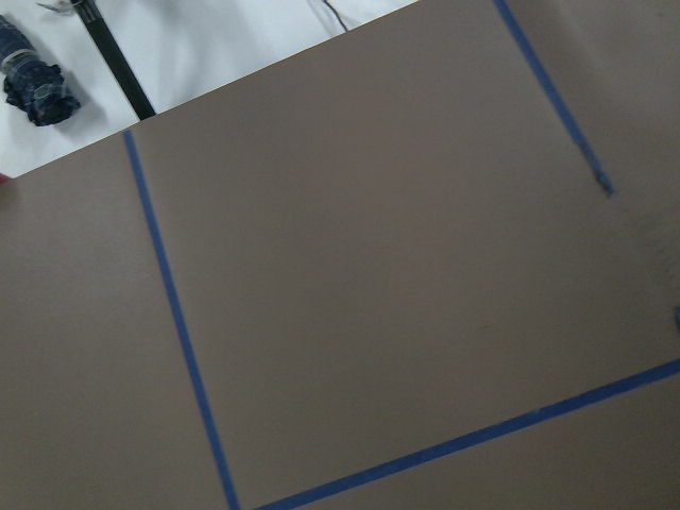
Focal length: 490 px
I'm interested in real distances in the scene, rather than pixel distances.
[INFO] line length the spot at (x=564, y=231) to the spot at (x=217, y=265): 315 millimeters.
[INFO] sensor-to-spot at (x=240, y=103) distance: 504 millimeters.
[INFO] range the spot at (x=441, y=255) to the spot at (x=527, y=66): 196 millimeters.
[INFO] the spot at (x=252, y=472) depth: 428 millimeters.
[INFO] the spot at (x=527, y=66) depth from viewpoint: 458 millimeters.
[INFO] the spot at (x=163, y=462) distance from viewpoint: 443 millimeters.
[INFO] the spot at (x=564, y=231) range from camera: 422 millimeters.
